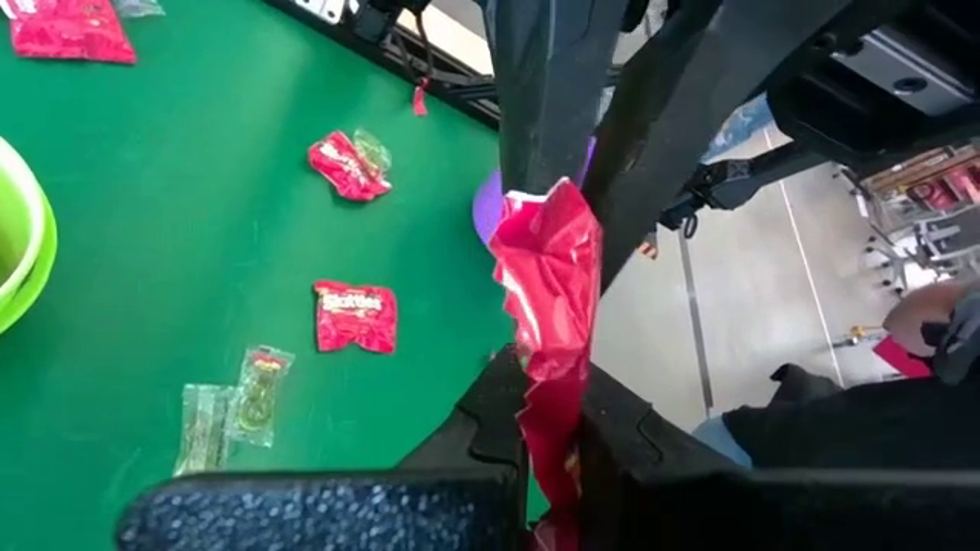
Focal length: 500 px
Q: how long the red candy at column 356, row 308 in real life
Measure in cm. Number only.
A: 7.9
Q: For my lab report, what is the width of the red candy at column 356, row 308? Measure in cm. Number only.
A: 5.3
